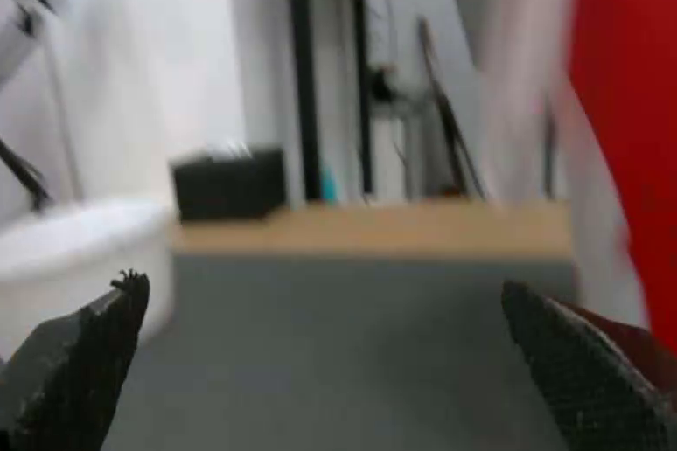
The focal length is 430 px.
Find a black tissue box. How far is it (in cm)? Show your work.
Pixel: (243, 186)
Edges: (176, 191), (284, 181)
Span in pixels = sqrt((284 - 176)^2 + (191 - 181)^2) = 108 px
Physical span: about 21.7 cm
Depth = focal length * physical span / span in pixels = 430 * 21.7 / 108 = 86.4 cm
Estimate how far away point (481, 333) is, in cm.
38.6
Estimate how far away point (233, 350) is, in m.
0.43
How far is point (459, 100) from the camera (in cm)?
274.0
